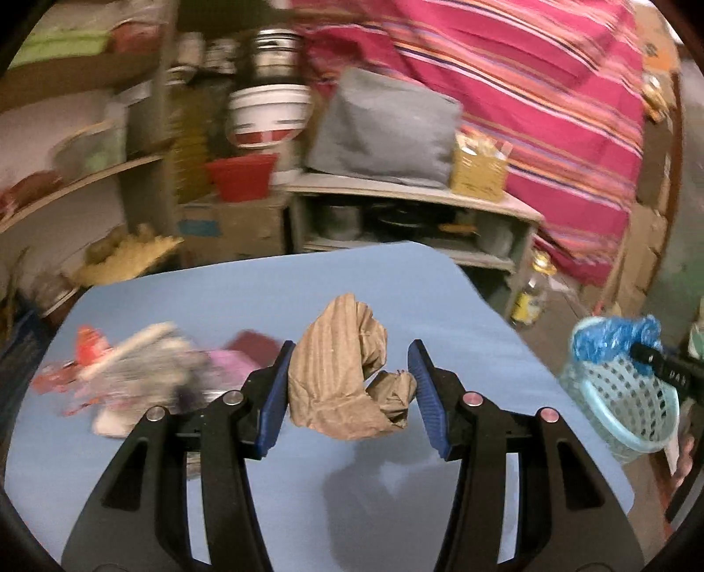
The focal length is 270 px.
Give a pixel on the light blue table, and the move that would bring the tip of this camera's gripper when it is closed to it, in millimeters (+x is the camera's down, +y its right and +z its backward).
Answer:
(220,291), offset (-19, -195, -241)

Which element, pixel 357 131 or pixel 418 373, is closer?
pixel 418 373

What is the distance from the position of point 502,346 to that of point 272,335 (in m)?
0.28

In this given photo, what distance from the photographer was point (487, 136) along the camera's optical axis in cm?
86.0

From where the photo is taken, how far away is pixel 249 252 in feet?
2.29

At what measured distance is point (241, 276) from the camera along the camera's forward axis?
40.6cm

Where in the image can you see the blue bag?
[612,335]

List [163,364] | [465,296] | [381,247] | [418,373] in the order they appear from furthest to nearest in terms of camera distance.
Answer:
[381,247]
[465,296]
[163,364]
[418,373]

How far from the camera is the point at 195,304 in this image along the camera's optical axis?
343mm

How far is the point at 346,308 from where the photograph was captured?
0.12 m

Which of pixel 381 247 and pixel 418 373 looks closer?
pixel 418 373

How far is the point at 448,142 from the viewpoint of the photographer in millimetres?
691

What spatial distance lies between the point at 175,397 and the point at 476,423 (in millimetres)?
165

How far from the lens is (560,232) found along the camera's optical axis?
1.01 m

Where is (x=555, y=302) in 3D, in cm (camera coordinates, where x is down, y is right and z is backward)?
(12.6, 116.5, -123.7)

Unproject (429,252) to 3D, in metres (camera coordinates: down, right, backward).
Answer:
(-0.053, 0.147, -0.501)

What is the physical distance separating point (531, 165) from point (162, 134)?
132.5 cm

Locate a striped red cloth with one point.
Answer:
[528, 88]

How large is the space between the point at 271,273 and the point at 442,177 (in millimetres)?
594

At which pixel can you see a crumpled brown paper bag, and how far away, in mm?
(343, 379), 94 mm

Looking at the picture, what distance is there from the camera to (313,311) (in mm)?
345
